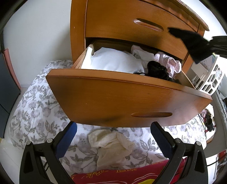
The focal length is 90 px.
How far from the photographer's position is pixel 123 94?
0.116 meters

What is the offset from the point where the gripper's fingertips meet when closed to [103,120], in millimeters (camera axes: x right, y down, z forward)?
(-21, 15, 52)

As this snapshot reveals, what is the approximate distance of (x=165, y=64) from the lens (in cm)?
25.4

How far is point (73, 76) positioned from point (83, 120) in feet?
0.414

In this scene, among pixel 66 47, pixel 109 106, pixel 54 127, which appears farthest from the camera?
pixel 66 47

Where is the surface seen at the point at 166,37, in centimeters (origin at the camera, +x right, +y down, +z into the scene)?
(17.7, -19.9, 19.6)

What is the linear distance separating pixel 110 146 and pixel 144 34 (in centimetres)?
37.7

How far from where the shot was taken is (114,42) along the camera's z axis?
321mm

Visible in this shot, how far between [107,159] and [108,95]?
0.225 metres

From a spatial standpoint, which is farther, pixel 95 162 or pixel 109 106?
pixel 95 162

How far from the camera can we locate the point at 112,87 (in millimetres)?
107

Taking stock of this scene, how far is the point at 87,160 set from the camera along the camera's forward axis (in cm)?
23.8

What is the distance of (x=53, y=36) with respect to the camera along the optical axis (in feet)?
1.469

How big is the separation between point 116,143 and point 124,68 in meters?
0.235

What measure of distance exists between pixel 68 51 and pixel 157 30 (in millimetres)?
668

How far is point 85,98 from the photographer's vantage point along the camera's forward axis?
0.406ft

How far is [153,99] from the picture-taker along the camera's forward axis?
0.123 metres

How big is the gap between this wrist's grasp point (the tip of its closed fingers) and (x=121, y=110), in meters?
0.026

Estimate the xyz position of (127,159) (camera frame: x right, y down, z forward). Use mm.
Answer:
(51, 226, 257)

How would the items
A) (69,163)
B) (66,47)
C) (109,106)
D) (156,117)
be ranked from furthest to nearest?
(66,47), (69,163), (156,117), (109,106)

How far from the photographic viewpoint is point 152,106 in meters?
0.138

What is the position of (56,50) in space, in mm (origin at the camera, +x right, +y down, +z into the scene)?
(-489, -409, 553)

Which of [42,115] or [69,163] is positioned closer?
[69,163]

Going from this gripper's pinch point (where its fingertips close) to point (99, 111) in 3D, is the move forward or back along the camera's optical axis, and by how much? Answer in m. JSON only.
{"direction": "forward", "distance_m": 0.021}

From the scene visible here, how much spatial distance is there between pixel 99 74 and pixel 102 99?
39mm

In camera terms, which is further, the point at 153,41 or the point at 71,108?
the point at 153,41

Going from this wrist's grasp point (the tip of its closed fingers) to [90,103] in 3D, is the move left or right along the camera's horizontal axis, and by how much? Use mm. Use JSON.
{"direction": "left", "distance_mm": 36}
